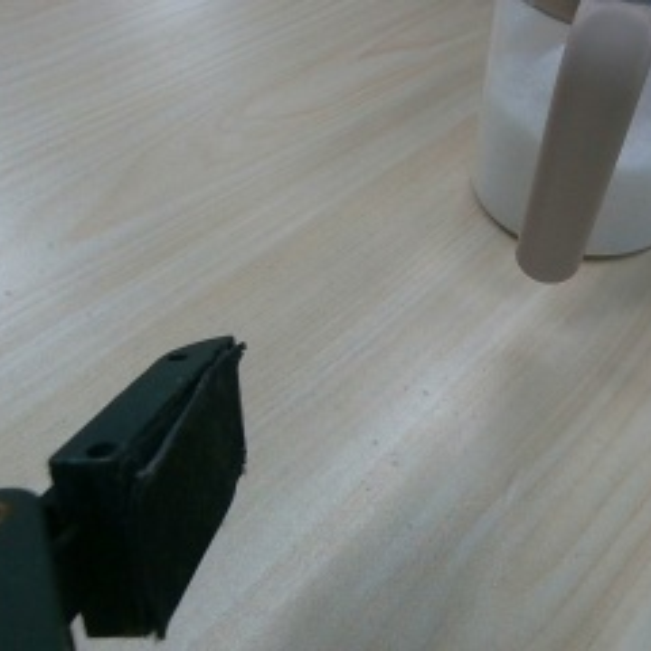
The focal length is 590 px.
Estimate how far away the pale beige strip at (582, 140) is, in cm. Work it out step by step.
True size: about 1.8 cm
Opposite edges: (545, 129), (621, 152)
Size in the image = sqrt((621 - 545)^2 + (152 - 129)^2) = 79 px
Distance from the camera = focal length * true size / size in the image = 590 * 1.8 / 79 = 13.4 cm
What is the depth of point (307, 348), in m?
0.174
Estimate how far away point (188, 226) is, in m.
0.204
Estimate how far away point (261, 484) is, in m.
0.148
